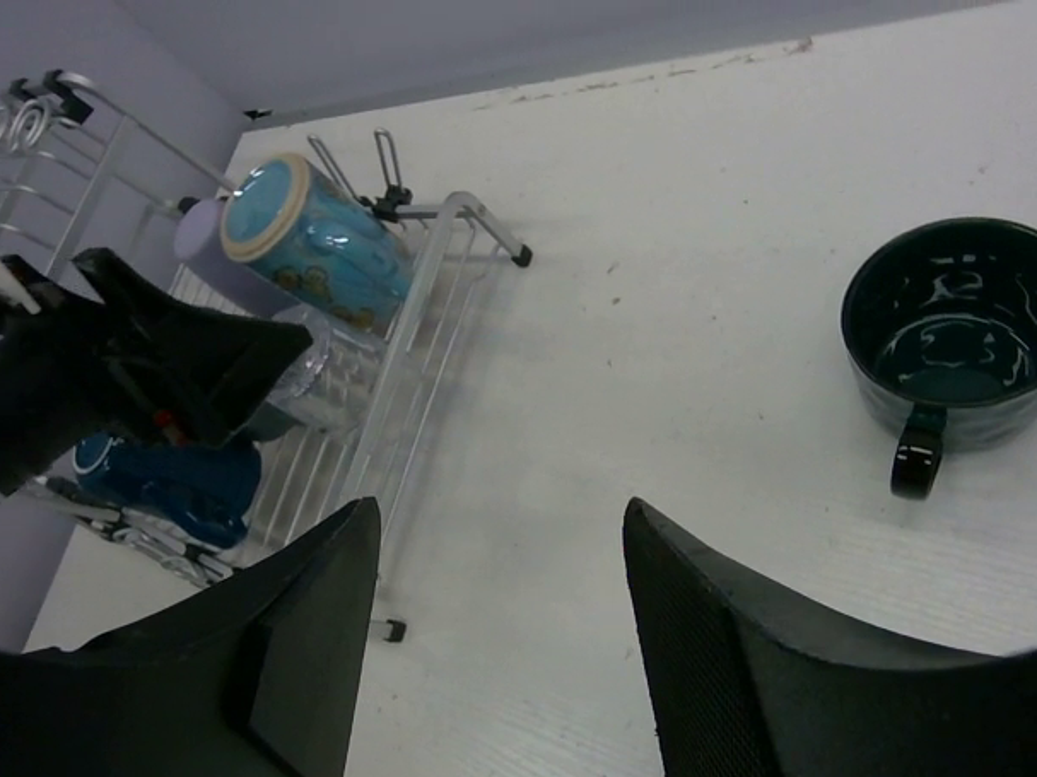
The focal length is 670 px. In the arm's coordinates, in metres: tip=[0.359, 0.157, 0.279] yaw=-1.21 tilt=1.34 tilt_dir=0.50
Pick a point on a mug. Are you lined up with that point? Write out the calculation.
Mug: pixel (940, 308)
Where the gripper would land if it went straight down: (752, 628)
Gap right in the picture ~ 0.119 m
Gap up in the picture ~ 0.139 m
Picture right, in the arm's axes = (cos(yaw), sin(yaw)) = (cos(-1.21), sin(-1.21)) = (0.353, -0.936)
Picture up, in the arm's axes = (-sin(yaw), cos(yaw)) = (0.936, 0.353)
Move = gap right * picture right + gap up * picture up = 0.119 * (0.353, -0.936) + 0.139 * (0.936, 0.353) = (0.172, -0.062) m
New position = tip + move = (0.359, 0.157) + (0.172, -0.062) = (0.531, 0.095) m
Length of the move = sqrt(0.172**2 + (-0.062)**2) = 0.183 m
Lined up (within 0.02 m)? 0.183 >= 0.02, so no
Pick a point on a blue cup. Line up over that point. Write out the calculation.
Blue cup: pixel (291, 226)
Where the gripper would land if it went straight down: (752, 628)
Gap right in the picture ~ -0.211 m
Gap up in the picture ~ 0.239 m
Picture right, in the arm's axes = (cos(yaw), sin(yaw)) = (cos(-1.21), sin(-1.21)) = (0.353, -0.936)
Picture up, in the arm's axes = (-sin(yaw), cos(yaw)) = (0.936, 0.353)
Move = gap right * picture right + gap up * picture up = -0.211 * (0.353, -0.936) + 0.239 * (0.936, 0.353) = (0.149, 0.282) m
New position = tip + move = (0.359, 0.157) + (0.149, 0.282) = (0.508, 0.439) m
Length of the move = sqrt(0.149**2 + 0.282**2) = 0.319 m
Lined up before the move (within 0.02 m)? 0.319 >= 0.02, so no
